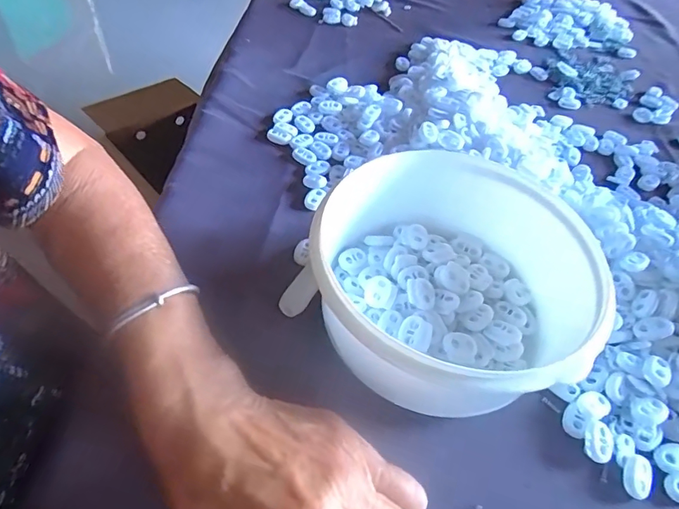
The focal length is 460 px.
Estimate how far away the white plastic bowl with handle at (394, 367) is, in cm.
28.1
